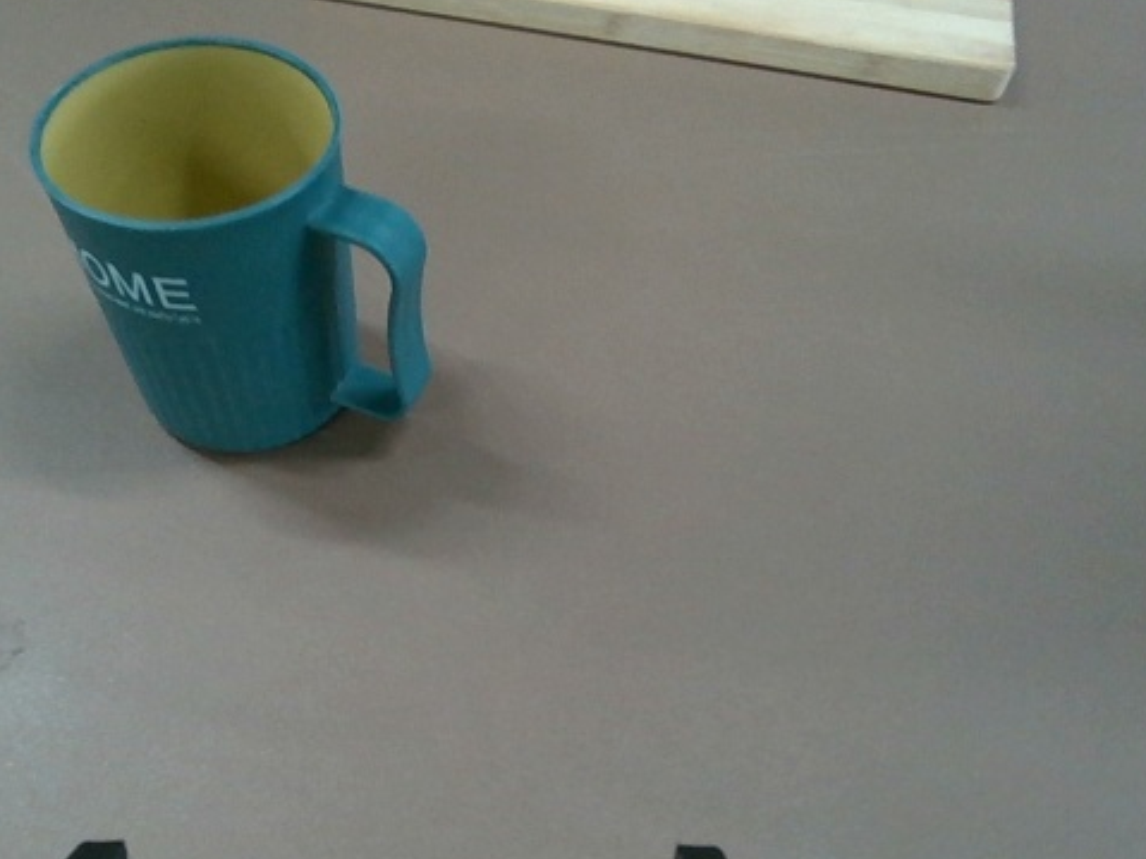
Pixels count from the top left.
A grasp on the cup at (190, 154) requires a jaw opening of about 8 centimetres.
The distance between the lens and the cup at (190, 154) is 29 centimetres.
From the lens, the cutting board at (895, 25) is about 41 centimetres away.
